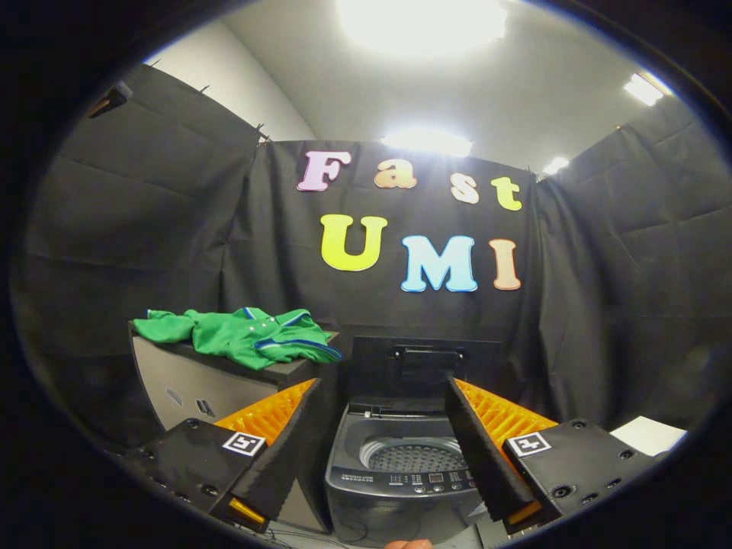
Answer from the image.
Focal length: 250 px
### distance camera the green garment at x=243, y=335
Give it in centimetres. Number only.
33.4

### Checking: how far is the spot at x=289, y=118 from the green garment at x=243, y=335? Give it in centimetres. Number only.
234.6

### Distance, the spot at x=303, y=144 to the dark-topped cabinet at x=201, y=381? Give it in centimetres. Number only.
149.3

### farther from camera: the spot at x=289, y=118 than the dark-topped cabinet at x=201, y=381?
Yes.

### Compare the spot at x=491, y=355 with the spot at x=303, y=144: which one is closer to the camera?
spot at x=491, y=355

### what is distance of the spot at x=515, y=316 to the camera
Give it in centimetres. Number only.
110.2

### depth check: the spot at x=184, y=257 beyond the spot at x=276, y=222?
No.

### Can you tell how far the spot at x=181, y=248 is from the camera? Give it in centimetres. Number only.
85.5

